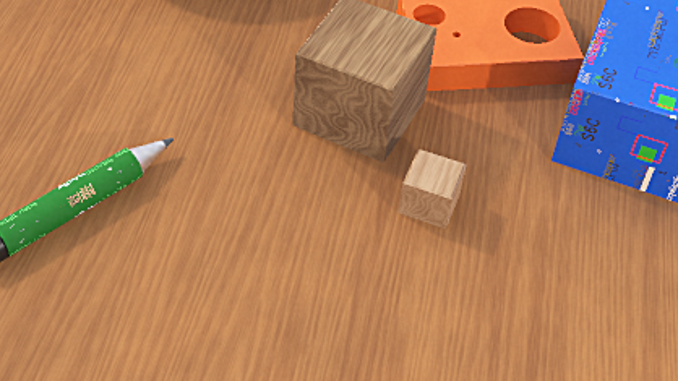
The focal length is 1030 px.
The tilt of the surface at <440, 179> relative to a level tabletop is 0 degrees.
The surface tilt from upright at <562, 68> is 1 degree.
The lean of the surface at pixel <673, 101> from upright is 90 degrees.
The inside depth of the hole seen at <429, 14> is 1 cm.
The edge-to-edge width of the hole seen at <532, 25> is 3 cm.
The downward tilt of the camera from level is 50 degrees.
